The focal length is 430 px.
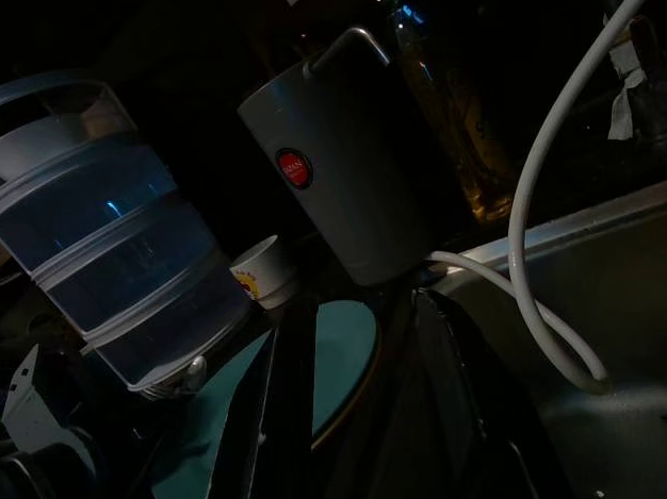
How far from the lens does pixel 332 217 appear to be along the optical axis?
46.4cm

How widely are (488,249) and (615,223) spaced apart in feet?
0.38

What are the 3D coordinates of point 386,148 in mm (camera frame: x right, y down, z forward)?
(56, -110, 454)

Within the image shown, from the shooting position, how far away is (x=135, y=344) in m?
0.60

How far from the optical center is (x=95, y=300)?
22.43 inches

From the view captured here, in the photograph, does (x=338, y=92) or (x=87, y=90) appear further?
(x=87, y=90)

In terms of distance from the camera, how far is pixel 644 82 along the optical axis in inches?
13.83

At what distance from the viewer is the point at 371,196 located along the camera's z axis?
447 mm

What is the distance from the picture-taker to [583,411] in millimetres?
455

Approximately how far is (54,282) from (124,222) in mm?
116

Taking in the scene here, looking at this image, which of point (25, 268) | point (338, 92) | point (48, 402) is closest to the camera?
point (48, 402)

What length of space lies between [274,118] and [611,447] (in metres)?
0.47

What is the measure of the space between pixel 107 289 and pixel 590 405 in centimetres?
60.1

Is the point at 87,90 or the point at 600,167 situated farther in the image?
the point at 87,90

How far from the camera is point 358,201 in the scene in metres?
0.45

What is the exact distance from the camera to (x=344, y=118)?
0.42m

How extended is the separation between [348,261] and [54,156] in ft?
1.26

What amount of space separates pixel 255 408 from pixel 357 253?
16.12 inches

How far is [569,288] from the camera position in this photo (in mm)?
419

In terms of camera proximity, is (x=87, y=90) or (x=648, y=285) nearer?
(x=648, y=285)

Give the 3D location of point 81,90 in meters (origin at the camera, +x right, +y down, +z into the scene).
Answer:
(-0.335, -0.211, 0.555)

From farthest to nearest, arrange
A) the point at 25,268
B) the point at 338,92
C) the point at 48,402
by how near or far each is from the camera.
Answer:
1. the point at 25,268
2. the point at 338,92
3. the point at 48,402

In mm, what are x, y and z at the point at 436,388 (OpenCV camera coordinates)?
(20, 27, 83)
